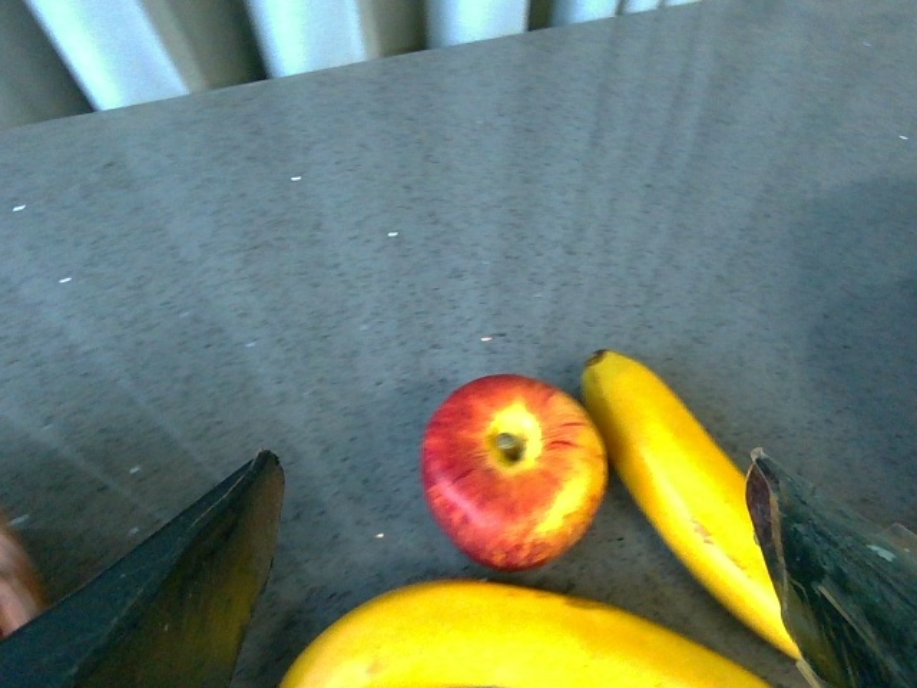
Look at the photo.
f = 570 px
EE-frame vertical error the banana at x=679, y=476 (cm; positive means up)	-8
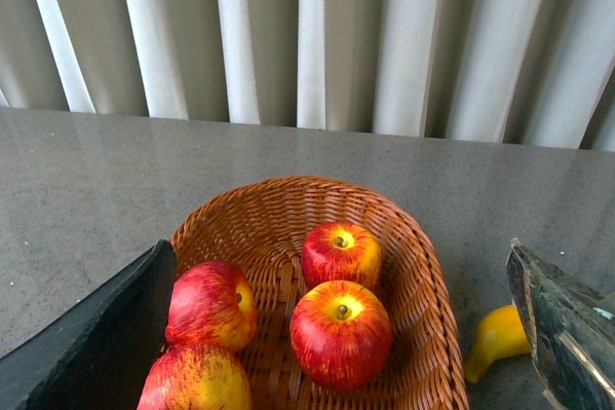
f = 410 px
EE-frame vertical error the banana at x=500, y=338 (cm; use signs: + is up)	-21
